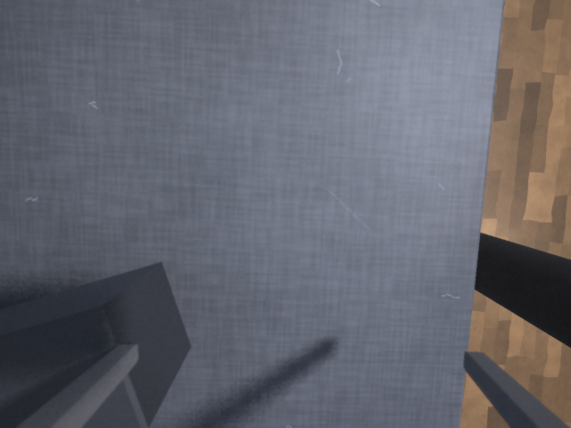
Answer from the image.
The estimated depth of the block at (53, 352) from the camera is 10 centimeters.
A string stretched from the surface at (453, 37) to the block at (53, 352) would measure 18 centimeters.
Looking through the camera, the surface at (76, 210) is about 15 centimeters away.
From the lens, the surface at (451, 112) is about 15 centimeters away.
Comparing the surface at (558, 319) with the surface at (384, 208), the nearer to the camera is the surface at (384, 208).
